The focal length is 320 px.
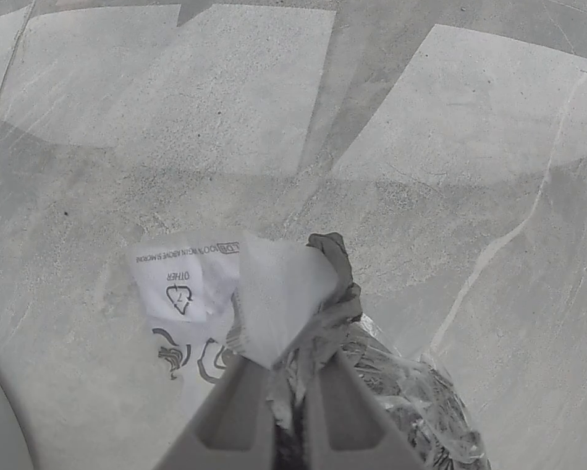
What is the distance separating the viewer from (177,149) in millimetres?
185

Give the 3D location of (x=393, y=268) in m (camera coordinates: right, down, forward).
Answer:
(0.060, 0.021, 0.194)

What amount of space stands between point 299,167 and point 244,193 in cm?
3.6

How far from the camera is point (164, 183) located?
185 mm

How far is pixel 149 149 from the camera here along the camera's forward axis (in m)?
0.184

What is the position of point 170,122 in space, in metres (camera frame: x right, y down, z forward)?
(-0.078, -0.068, 0.184)

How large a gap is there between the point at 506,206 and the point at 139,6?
0.305m

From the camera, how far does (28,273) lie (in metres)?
0.182

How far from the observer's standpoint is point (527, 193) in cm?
19.9

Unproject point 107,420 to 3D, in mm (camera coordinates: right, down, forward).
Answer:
(-113, 123, 178)

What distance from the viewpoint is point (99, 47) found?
18.2 cm

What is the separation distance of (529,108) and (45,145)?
0.357 metres

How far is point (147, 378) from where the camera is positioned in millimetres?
187

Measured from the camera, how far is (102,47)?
18.2 cm

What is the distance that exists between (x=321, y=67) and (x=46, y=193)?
0.205 m

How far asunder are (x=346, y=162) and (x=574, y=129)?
0.675ft

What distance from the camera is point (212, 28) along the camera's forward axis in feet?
0.606

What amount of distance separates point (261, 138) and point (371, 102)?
0.075 meters
